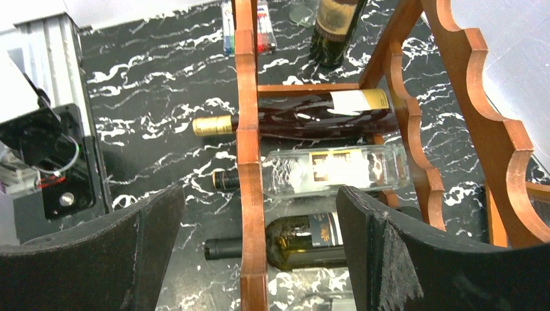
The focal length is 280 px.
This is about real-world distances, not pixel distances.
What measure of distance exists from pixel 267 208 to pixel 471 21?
1.797 ft

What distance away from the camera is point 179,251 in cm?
41.2

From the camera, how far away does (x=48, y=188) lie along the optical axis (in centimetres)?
43.3

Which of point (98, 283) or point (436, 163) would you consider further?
point (436, 163)

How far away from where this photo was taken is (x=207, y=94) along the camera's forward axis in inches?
20.35

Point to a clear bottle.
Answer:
[331,170]

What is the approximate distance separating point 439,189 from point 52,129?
48.4 centimetres

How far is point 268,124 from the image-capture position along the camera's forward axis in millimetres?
444

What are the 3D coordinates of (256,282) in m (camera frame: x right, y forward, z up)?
(-0.011, 0.163, -0.072)

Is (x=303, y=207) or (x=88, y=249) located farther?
(x=303, y=207)

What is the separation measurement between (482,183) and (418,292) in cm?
52.1

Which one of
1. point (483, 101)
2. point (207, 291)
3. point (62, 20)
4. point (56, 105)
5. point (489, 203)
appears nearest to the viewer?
point (483, 101)

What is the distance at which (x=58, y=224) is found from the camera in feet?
1.364

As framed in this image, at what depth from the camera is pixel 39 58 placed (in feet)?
1.733

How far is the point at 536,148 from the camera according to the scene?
1.668ft

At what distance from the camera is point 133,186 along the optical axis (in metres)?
0.446

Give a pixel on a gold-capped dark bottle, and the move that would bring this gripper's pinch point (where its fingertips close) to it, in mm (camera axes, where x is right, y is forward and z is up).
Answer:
(305,119), offset (53, 282, 77)

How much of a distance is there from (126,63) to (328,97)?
392mm

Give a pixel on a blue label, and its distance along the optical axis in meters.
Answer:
[320,230], 0.356 meters

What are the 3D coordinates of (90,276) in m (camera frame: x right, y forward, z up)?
(-0.049, 0.074, -0.031)
